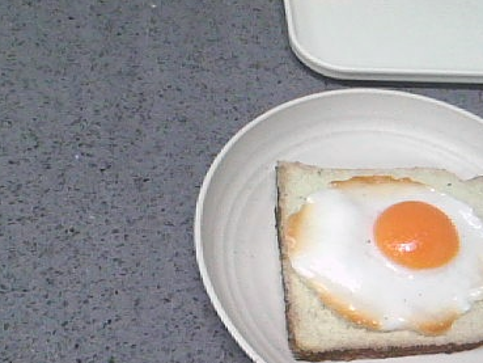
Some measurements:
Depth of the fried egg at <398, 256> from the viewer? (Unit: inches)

about 11.9 in

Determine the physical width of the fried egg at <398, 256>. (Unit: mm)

about 91 mm

